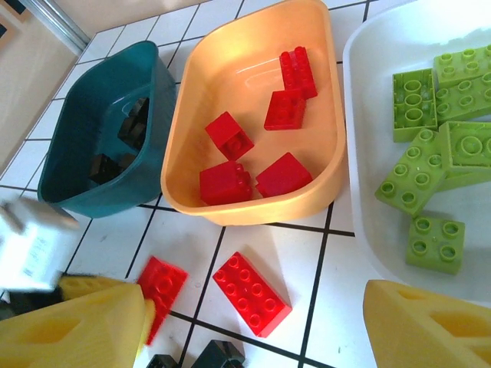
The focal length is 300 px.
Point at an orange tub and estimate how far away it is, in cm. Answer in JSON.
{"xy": [232, 72], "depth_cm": 39.1}
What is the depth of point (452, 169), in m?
0.195
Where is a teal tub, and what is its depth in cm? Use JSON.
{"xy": [101, 99], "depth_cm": 47.5}
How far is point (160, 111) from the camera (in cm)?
34.9
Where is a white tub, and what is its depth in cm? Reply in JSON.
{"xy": [401, 40], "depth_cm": 27.3}
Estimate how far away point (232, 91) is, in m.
0.384
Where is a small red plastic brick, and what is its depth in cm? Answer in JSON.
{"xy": [256, 302], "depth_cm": 23.2}
